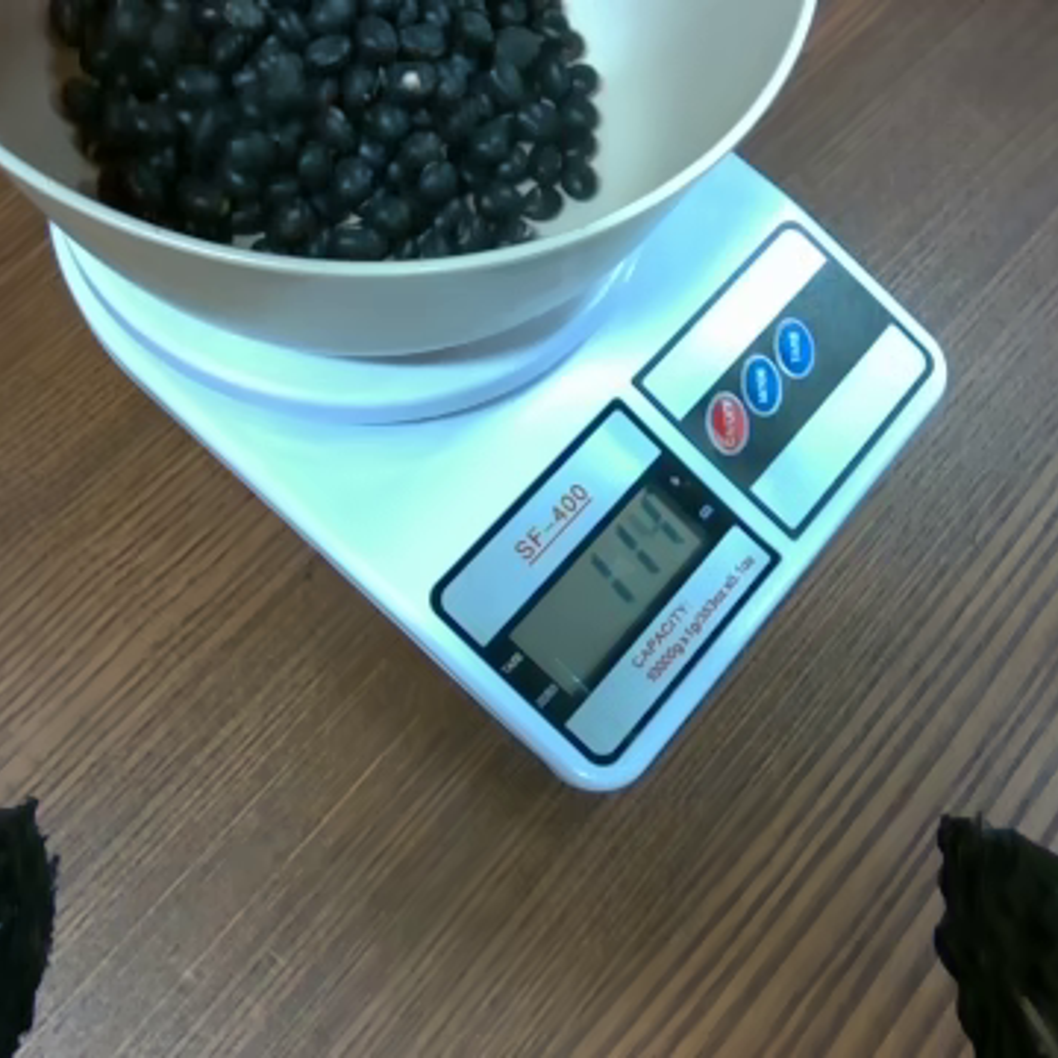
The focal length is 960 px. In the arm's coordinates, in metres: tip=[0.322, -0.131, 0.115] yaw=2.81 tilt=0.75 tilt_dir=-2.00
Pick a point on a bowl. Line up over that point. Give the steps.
Bowl: at (695, 57)
Where the gripper would land: (459, 840)
Error right in the picture ≈ 0.045 m
Error up in the picture ≈ 0.162 m
Picture right, in the arm's axes = (cos(yaw), sin(yaw)) = (cos(2.81), sin(2.81)) = (-0.946, 0.326)
Picture up, in the arm's axes = (-sin(yaw), cos(yaw)) = (-0.326, -0.946)
Move = error right * picture right + error up * picture up = 0.045 * (-0.946, 0.326) + 0.162 * (-0.326, -0.946) = (-0.095, -0.139) m
New position = tip + move = (0.322, -0.131) + (-0.095, -0.139) = (0.227, -0.270) m
Distance to move = sqrt((-0.095)^2 + (-0.139)^2) = 0.168 m
Lined up before the move (within 0.02 m)? 0.168 >= 0.02, so no
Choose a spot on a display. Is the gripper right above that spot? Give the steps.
Display: at (627, 568)
Where the gripper would land: (459, 840)
Error right in the picture ≈ 0.037 m
Error up in the picture ≈ 0.061 m
Picture right, in the arm's axes = (cos(yaw), sin(yaw)) = (cos(2.81), sin(2.81)) = (-0.946, 0.326)
Picture up, in the arm's axes = (-sin(yaw), cos(yaw)) = (-0.326, -0.946)
Move = error right * picture right + error up * picture up = 0.037 * (-0.946, 0.326) + 0.061 * (-0.326, -0.946) = (-0.055, -0.046) m
New position = tip + move = (0.322, -0.131) + (-0.055, -0.046) = (0.267, -0.177) m
Distance to move = sqrt((-0.055)^2 + (-0.046)^2) = 0.072 m
Lined up (within 0.02 m)? 0.072 >= 0.02, so no
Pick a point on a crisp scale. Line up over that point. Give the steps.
Crisp scale: at (577, 486)
Where the gripper would land: (459, 840)
Error right in the picture ≈ 0.025 m
Error up in the picture ≈ 0.079 m
Picture right, in the arm's axes = (cos(yaw), sin(yaw)) = (cos(2.81), sin(2.81)) = (-0.946, 0.326)
Picture up, in the arm's axes = (-sin(yaw), cos(yaw)) = (-0.326, -0.946)
Move = error right * picture right + error up * picture up = 0.025 * (-0.946, 0.326) + 0.079 * (-0.326, -0.946) = (-0.049, -0.067) m
New position = tip + move = (0.322, -0.131) + (-0.049, -0.067) = (0.273, -0.198) m
Distance to move = sqrt((-0.049)^2 + (-0.067)^2) = 0.083 m
Lined up before the move (within 0.02 m)? 0.083 >= 0.02, so no
